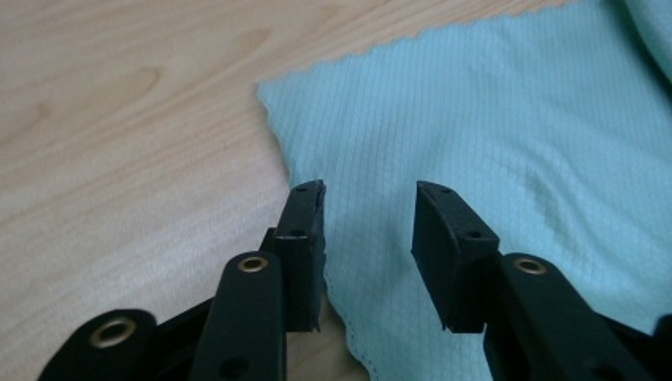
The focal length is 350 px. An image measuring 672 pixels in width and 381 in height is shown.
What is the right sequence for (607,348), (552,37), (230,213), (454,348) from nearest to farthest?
(607,348), (454,348), (230,213), (552,37)

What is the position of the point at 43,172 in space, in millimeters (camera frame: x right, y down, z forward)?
(-102, -7, 119)

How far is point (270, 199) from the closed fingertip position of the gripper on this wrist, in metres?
0.034

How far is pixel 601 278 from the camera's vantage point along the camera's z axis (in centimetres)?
11.6

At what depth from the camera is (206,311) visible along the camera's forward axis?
0.220 feet

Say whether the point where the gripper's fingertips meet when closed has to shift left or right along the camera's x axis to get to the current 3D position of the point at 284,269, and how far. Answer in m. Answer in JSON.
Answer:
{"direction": "left", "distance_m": 0.021}

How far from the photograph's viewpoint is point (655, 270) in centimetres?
11.8

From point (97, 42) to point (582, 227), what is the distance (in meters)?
0.207

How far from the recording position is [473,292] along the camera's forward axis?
72 mm

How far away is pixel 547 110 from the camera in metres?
0.148

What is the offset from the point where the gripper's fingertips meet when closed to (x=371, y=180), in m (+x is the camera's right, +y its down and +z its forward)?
(0.002, -0.011, 0.001)

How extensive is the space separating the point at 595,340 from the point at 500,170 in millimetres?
91

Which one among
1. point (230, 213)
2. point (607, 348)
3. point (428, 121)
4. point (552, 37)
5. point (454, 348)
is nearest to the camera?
point (607, 348)

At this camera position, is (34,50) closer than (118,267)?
No

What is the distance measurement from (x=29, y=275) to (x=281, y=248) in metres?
0.090

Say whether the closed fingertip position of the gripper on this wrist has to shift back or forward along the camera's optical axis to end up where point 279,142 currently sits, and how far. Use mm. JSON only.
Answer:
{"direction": "forward", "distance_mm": 18}

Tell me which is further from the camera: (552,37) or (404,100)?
(552,37)

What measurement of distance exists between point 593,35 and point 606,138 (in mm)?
65

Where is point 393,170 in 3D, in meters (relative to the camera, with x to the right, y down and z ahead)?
(0.020, -0.007, 0.120)

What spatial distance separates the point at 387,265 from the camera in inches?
3.93

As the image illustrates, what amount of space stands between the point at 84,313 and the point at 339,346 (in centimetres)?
7.6

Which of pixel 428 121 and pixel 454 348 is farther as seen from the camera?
pixel 428 121

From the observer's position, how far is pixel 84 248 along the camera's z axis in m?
0.109

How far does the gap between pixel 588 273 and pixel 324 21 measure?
149 millimetres

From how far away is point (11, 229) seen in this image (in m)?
0.110

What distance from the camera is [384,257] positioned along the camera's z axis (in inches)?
3.95

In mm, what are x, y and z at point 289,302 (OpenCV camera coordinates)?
(-10, 24, 74)
